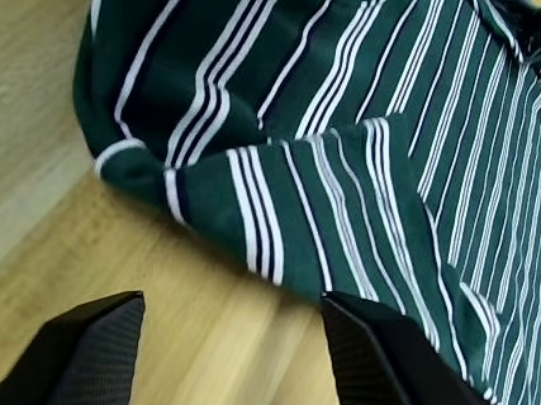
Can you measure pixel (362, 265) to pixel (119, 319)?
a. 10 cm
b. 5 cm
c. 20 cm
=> a
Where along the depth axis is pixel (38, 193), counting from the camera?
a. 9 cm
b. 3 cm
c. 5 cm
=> a
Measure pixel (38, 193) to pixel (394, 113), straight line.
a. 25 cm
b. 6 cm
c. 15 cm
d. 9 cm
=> c
